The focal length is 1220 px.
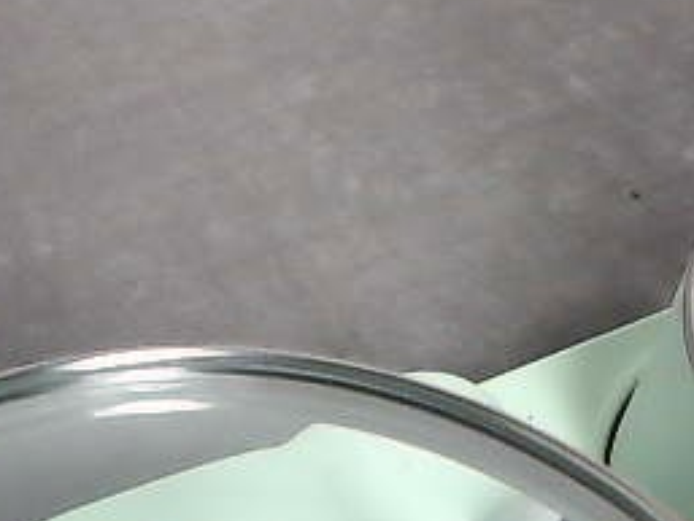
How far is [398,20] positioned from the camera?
620 mm

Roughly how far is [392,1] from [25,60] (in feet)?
0.605

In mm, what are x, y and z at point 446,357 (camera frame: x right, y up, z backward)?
(39, -39, -489)

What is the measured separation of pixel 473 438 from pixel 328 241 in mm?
344

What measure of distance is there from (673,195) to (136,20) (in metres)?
0.265

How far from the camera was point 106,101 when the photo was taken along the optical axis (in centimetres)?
56.7

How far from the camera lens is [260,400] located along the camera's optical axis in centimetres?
18.4

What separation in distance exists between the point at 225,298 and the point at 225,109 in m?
0.112

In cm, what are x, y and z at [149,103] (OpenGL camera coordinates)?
(-9.1, 7.3, -56.8)

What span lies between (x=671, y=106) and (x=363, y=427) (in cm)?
44.6

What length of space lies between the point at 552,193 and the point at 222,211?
144 millimetres

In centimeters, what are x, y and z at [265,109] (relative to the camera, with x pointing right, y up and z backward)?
(-3.8, 7.0, -57.2)

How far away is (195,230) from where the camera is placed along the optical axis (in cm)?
52.1

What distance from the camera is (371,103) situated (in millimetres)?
580

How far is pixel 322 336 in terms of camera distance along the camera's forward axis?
0.490 m

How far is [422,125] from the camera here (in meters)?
0.573

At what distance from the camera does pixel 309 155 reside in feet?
1.823

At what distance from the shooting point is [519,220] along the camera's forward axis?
54.1 centimetres
